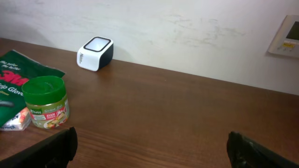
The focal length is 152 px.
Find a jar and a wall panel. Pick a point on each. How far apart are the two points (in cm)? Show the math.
Jar: at (45, 102), depth ~ 26.2 cm
Wall panel: at (286, 35), depth ~ 50.5 cm
Offset in the image plane ~ 67.2 cm
Depth offset = 50.5 - 26.2 = 24.3 cm
Total distance = sqrt(offset in the image plane**2 + depth offset**2) = sqrt(67.2**2 + 24.3**2) = 71.5 cm
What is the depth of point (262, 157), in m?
0.07
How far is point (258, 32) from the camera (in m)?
0.52
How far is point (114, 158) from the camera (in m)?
0.26
